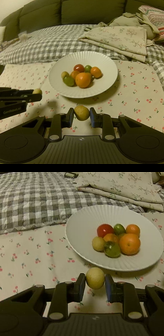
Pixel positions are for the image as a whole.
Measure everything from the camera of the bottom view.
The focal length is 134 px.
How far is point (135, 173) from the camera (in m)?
0.474
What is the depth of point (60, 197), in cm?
33.6
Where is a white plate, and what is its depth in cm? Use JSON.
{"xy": [79, 225], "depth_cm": 29.0}
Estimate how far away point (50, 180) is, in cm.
42.8
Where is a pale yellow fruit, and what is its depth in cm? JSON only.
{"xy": [95, 278], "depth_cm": 14.5}
